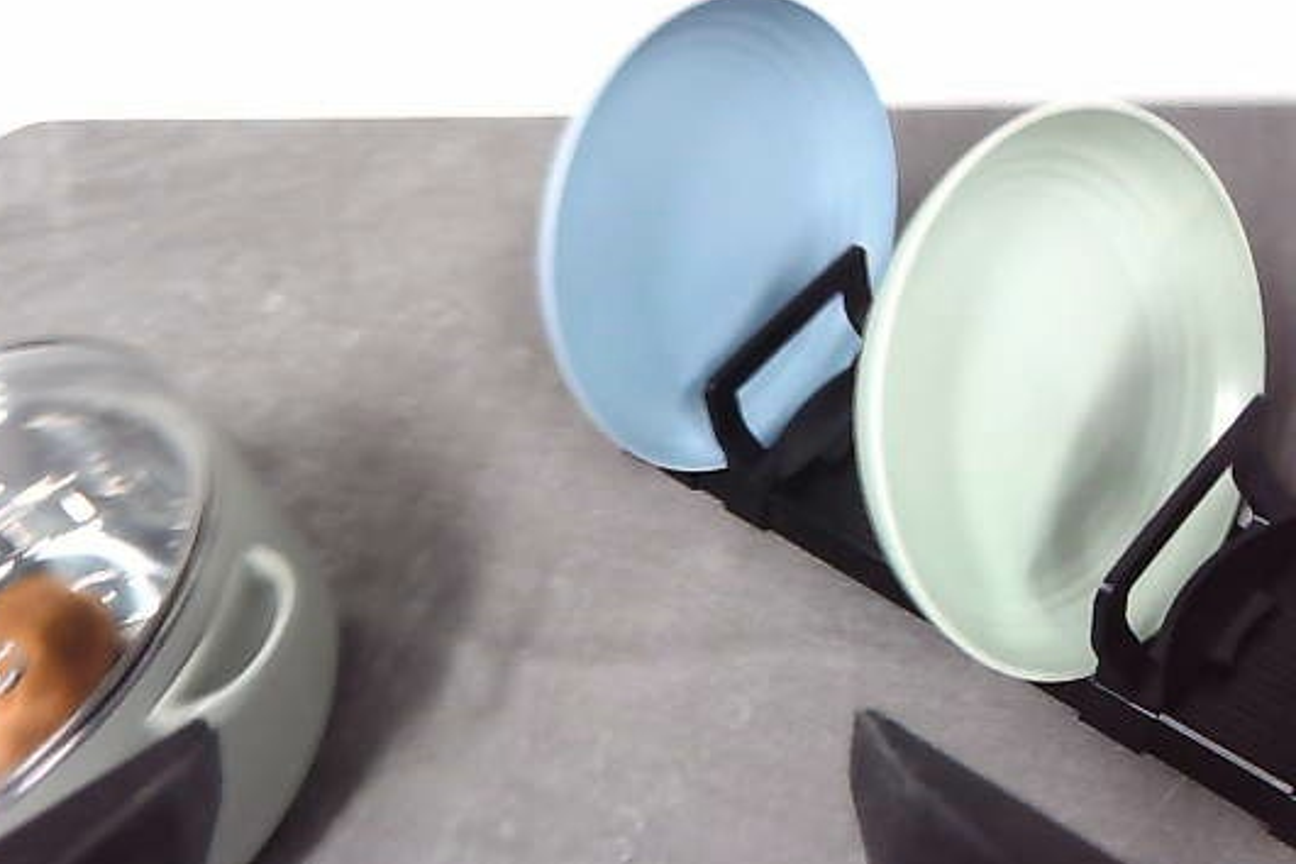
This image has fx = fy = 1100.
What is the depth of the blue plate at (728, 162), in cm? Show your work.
Actual size ≈ 19.4 cm
Edge pixels: (570, 386), (851, 52)
Size in pixels = √((851 - 570)² + (386 - 52)²) = 436 px
Distance = focal length · actual size / size in pixels = 1100 · 19.4 / 436 = 48.9 cm
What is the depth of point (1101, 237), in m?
0.412
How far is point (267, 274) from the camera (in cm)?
75.1
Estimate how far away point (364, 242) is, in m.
0.743
